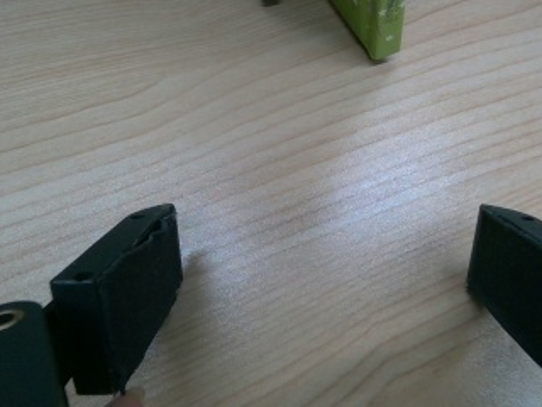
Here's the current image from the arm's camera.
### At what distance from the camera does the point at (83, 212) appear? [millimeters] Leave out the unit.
114

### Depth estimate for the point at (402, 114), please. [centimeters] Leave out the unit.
12.6

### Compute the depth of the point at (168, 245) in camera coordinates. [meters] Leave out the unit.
0.084

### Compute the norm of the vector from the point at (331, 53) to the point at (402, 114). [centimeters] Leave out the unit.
3.8

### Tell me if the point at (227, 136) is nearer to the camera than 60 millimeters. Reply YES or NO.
NO.

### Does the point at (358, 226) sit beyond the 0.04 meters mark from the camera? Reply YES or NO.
YES.

